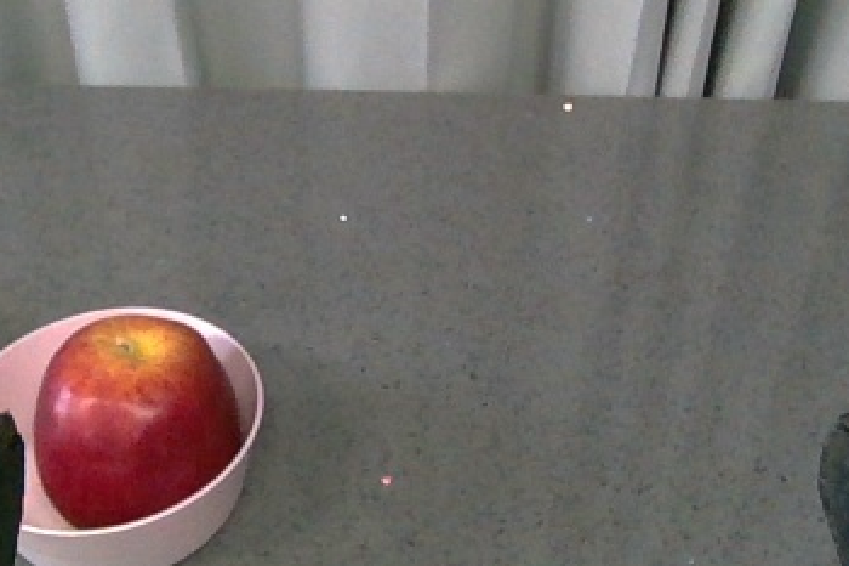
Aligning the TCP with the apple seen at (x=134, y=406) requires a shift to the left.
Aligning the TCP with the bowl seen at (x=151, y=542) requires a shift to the left.
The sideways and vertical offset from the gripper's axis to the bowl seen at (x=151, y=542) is 7.8 centimetres left and 20.6 centimetres down.
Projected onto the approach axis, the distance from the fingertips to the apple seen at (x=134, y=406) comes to 19.3 centimetres.
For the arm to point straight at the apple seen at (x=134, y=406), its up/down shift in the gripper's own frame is 16.1 centimetres down.
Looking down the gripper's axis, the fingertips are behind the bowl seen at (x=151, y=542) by 17.0 centimetres.
